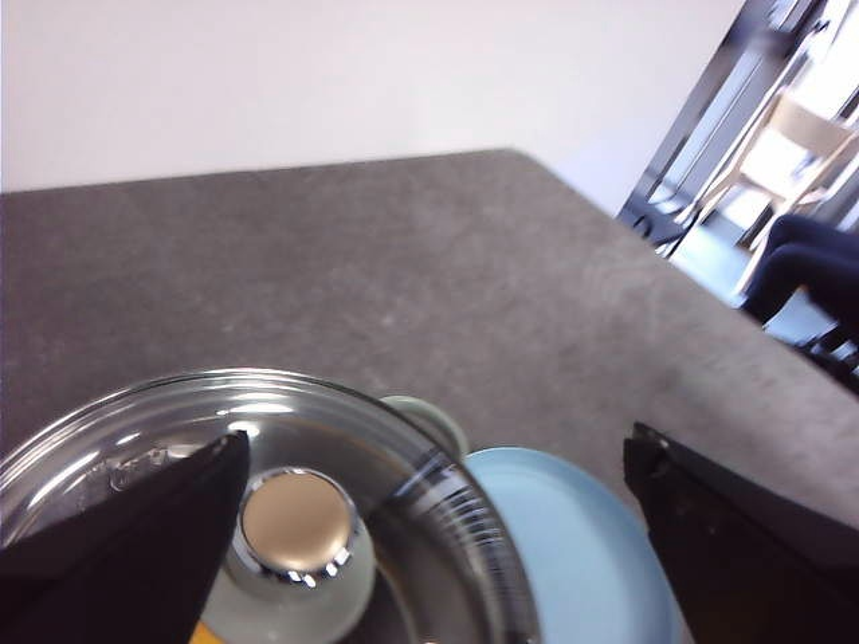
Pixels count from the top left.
Seen from the camera, to align the gripper with the lid at 346,470, should I move the gripper right or left? -> left
Cropping away the half of the image with the part of the plate at 600,589, which half would be kept, right or left? -> left
Sliding the plate at 600,589 straight sideways out of the frame, which way is the shorter trip, left or right? -> right
